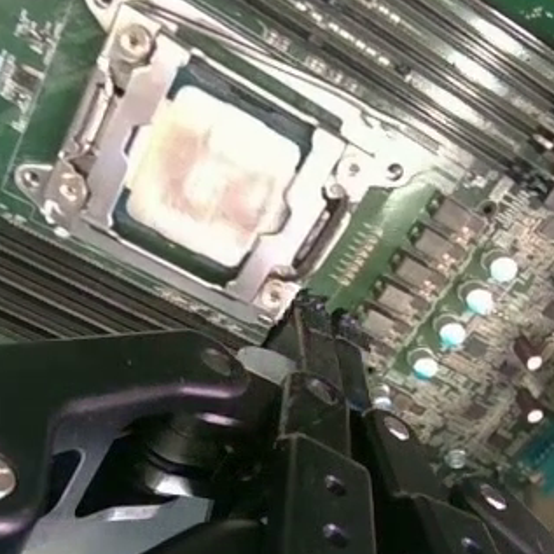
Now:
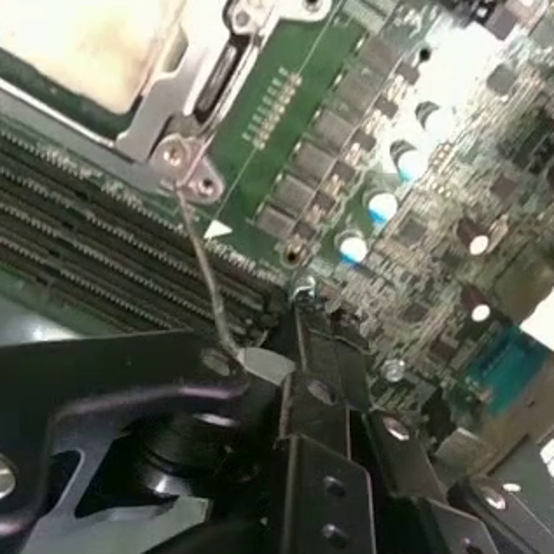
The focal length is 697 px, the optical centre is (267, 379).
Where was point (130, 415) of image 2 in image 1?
on the gripper
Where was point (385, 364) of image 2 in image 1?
[448, 453]
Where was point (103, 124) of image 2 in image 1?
[215, 274]
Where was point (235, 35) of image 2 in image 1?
[329, 202]
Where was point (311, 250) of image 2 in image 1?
[387, 364]
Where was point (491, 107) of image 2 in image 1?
[545, 248]
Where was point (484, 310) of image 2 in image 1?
[538, 414]
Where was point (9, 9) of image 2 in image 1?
[140, 189]
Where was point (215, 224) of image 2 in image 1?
hidden
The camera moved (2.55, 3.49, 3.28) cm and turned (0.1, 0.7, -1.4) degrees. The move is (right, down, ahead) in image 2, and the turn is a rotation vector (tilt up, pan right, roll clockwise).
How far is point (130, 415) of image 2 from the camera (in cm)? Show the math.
Same point in image 1: it moves with the camera, so can't triangulate
Estimated depth ~ 9.5 cm
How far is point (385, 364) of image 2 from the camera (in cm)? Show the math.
Same point in image 1: (448, 453)
Lens distortion: small
Without the rotation = (448, 453) rotated by (-0.1, -0.7, 1.4) degrees = (437, 458)
Disparity in y = 458 - 364 = 94 px
Pixels from centre = 458 - 379 = 79 px
Depth = (focal length * move down - pixels from centre * move ahead) / disparity = (697 * 3.49 - 79 * 3.28) / 94 = (2432.53 - 259.12) / 94 = 2173.41 / 94 = 23.1 cm
